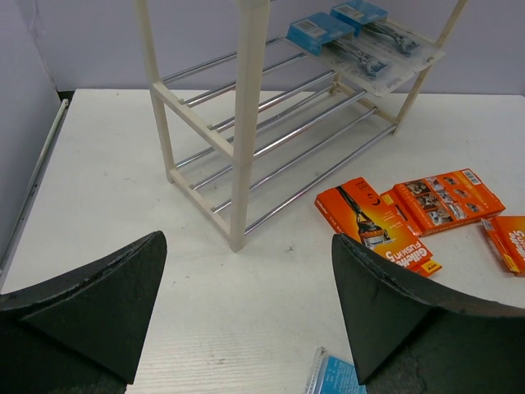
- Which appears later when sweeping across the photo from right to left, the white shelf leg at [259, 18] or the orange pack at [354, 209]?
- the white shelf leg
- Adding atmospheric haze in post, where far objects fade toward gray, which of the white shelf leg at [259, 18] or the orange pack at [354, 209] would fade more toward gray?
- the orange pack
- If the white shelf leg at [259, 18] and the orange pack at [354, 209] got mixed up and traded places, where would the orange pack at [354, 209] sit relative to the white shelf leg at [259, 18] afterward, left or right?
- left
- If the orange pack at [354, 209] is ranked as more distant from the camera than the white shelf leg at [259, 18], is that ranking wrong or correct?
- correct
